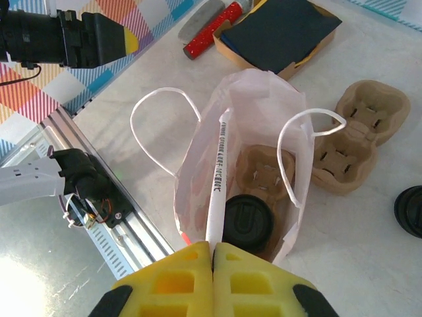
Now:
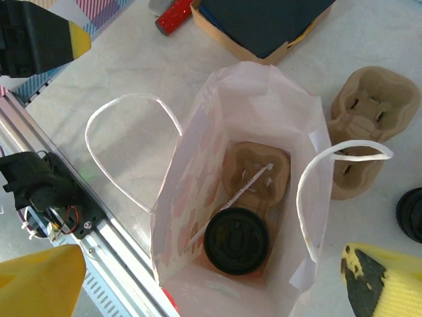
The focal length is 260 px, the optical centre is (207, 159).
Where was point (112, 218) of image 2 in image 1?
[139, 211]
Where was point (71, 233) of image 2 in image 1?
[104, 222]
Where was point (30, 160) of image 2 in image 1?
[78, 154]
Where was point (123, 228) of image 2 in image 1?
[148, 220]
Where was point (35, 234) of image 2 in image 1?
[74, 223]
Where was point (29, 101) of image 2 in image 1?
[75, 114]
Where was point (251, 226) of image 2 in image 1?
[258, 210]
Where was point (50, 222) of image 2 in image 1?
[86, 213]
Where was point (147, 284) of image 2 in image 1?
hidden
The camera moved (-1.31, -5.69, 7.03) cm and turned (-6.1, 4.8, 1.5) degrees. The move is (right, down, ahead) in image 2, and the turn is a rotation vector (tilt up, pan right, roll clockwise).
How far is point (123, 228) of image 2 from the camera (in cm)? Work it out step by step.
In image 1: (148, 220)
Lens distortion: small
Corrected for the turn = (148, 220) rotated by (6.1, -4.8, -1.5) degrees = (127, 194)
Shift in y = 194 - 228 = -34 px
Pixels from centre = 194 - 159 = 35 px
Depth = (focal length · move down - pixels from centre · move ahead) / shift = (260 · (-5.69) - 35 · 7.03) / (-34) = (-1479.4 - 246.05) / (-34) = -1725.45 / (-34) = 50.7 cm
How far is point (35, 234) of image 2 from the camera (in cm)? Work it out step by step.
In image 1: (74, 223)
Lens distortion: small
Corrected for the turn = (74, 223) rotated by (6.1, -4.8, -1.5) degrees = (50, 200)
Shift in y = 200 - 234 = -34 px
Pixels from centre = 200 - 159 = 41 px
Depth = (focal length · move down - pixels from centre · move ahead) / shift = (260 · (-5.69) - 41 · 7.03) / (-34) = (-1479.4 - 288.23) / (-34) = -1767.63 / (-34) = 52.0 cm
